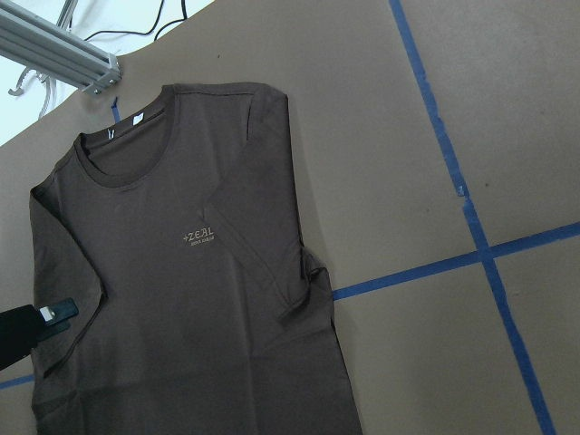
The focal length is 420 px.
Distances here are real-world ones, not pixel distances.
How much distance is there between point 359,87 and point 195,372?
0.37 m

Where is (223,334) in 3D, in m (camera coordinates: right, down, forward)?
(-0.076, 0.134, 0.473)

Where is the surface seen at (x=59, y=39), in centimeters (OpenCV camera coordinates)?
(-28.3, -21.6, 51.0)

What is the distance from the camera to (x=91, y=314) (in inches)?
22.64

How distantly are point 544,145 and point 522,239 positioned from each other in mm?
81

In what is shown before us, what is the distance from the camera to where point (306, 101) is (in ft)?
1.51

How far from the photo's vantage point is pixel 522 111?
360 millimetres

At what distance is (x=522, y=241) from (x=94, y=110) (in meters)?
0.59

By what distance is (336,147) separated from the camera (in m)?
0.44

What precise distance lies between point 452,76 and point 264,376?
35.3 cm

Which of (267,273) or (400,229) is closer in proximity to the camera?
(400,229)

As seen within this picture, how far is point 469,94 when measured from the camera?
38.2cm

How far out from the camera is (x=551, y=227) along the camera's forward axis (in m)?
0.34

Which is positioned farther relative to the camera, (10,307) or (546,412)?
(10,307)

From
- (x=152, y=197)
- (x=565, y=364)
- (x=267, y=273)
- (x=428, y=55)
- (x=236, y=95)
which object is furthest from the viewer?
(x=152, y=197)

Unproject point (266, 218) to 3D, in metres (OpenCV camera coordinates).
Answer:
(-0.027, 0.003, 0.466)

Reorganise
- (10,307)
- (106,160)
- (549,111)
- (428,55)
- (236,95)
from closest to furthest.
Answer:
(549,111) < (428,55) < (236,95) < (106,160) < (10,307)

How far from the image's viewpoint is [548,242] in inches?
13.38

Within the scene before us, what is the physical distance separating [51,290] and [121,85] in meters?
0.32

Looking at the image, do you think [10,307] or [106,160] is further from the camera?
[10,307]

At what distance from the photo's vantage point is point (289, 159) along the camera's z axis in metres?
0.46

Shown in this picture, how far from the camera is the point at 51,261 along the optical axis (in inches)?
24.82

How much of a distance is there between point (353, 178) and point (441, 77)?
0.12 metres
